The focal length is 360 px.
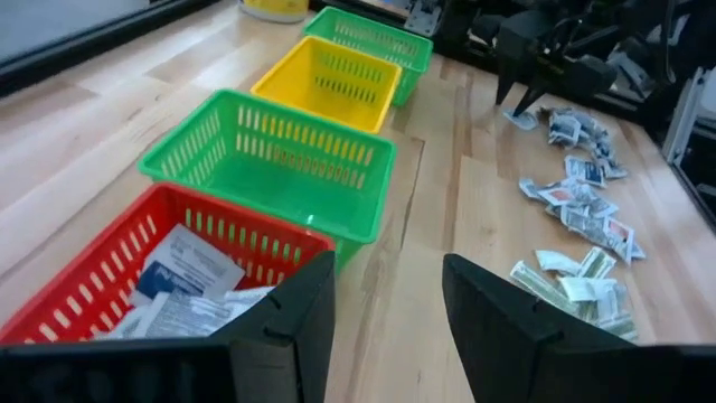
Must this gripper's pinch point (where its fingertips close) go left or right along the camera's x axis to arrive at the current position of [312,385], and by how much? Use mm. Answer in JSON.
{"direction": "left", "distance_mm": 20}

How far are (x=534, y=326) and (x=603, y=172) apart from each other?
49.3 centimetres

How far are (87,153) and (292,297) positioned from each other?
30.1 cm

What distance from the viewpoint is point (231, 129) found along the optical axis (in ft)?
0.999

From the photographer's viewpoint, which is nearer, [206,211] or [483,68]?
[206,211]

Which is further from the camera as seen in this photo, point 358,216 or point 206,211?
point 358,216

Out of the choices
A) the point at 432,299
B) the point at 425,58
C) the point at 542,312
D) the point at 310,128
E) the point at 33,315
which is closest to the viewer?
the point at 542,312

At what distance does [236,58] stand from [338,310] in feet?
1.152

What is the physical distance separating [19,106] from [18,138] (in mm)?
43

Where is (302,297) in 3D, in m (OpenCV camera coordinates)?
(-0.012, 0.019, 0.075)

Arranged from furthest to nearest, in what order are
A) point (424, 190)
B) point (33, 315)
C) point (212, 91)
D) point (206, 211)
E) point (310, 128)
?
point (212, 91), point (424, 190), point (310, 128), point (206, 211), point (33, 315)

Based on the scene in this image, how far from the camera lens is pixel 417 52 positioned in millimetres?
494

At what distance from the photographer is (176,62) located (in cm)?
40.9

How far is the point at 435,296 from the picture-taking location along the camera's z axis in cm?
27.2

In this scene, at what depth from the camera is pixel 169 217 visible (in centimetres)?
21.9

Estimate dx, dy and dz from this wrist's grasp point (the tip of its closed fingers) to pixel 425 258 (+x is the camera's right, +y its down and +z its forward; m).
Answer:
(0.043, 0.024, 0.187)

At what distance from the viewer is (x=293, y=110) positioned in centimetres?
29.2

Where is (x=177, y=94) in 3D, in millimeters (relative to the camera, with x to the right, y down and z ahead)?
(-188, -113, 369)

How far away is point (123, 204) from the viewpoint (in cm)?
26.2

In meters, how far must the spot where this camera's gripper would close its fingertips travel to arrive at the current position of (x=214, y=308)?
0.137

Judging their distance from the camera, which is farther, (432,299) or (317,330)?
(432,299)

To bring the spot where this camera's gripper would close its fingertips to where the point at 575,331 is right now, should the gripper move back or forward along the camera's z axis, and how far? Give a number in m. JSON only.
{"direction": "back", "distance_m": 0.048}

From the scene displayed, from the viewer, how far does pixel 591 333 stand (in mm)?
61

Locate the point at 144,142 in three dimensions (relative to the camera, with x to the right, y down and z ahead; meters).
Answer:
(-0.186, -0.053, 0.310)

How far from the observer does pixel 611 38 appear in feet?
1.785

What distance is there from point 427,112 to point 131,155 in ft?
1.091

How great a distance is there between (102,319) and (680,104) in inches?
29.97
